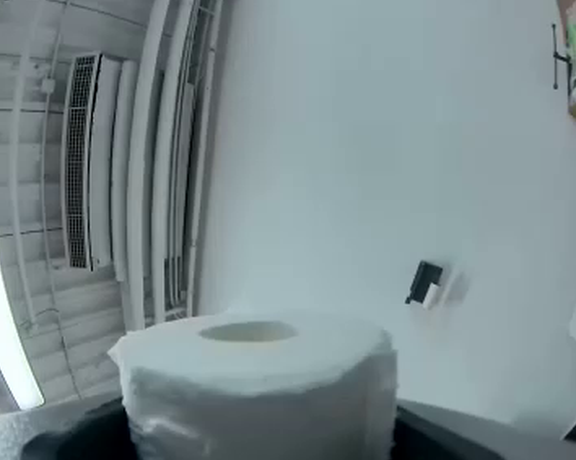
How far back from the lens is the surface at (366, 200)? The depth is 1194 millimeters.
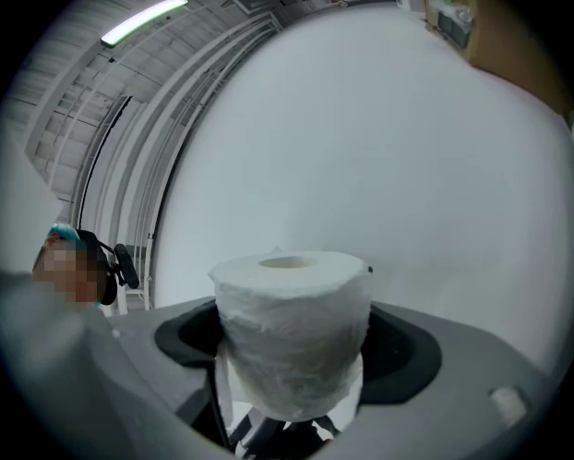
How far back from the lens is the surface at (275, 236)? The depth is 330 millimeters.
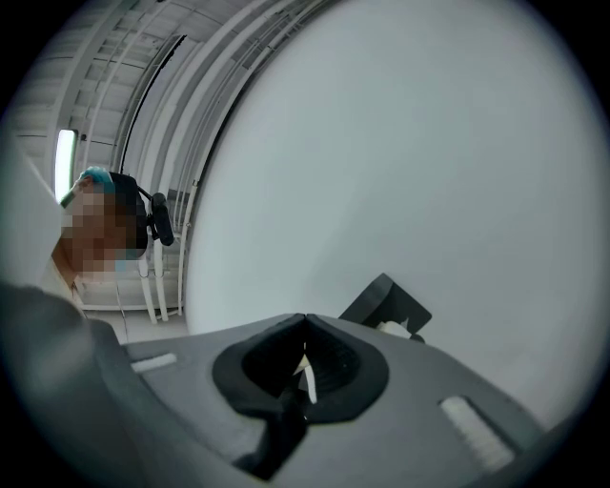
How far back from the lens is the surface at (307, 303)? The depth is 305 millimeters.
